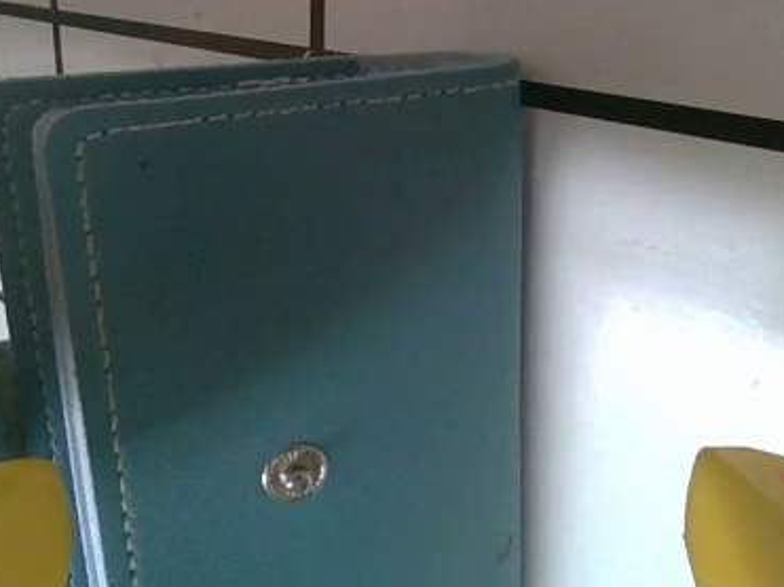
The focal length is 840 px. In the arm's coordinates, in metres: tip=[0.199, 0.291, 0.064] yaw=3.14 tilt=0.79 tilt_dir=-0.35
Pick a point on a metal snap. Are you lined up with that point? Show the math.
Metal snap: pixel (294, 471)
Going straight down, the gripper lands at: (606, 353)
Offset right in the image ≈ -0.025 m
Offset up in the image ≈ -0.011 m
Image right, in the arm's axes = (cos(yaw), sin(yaw)) = (cos(3.14), sin(3.14)) = (-1.000, 0.002)
Image up, in the arm's axes = (-sin(yaw), cos(yaw)) = (-0.002, -1.000)
Move = offset right · image right + offset up · image up = -0.025 · (-1.000, 0.002) + (-0.011) · (-0.002, -1.000) = (0.025, 0.011) m
Target = tip + move = (0.199, 0.291) + (0.025, 0.011) = (0.224, 0.302) m
Length of the move = √(0.025² + 0.011²) = 0.027 m
Lined up (within 0.02 m)? 0.027 ≥ 0.02, so no
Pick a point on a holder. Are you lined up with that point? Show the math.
Holder: pixel (315, 309)
Going straight down, the gripper lands at: (606, 353)
Offset right in the image ≈ -0.023 m
Offset up in the image ≈ 0.013 m
Image right, in the arm's axes = (cos(yaw), sin(yaw)) = (cos(3.14), sin(3.14)) = (-1.000, 0.002)
Image up, in the arm's axes = (-sin(yaw), cos(yaw)) = (-0.002, -1.000)
Move = offset right · image right + offset up · image up = -0.023 · (-1.000, 0.002) + 0.013 · (-0.002, -1.000) = (0.023, -0.013) m
Target = tip + move = (0.199, 0.291) + (0.023, -0.013) = (0.222, 0.278) m
Length of the move = √(0.023² + (-0.013)²) = 0.026 m
Lined up (within 0.02 m)? 0.026 ≥ 0.02, so no
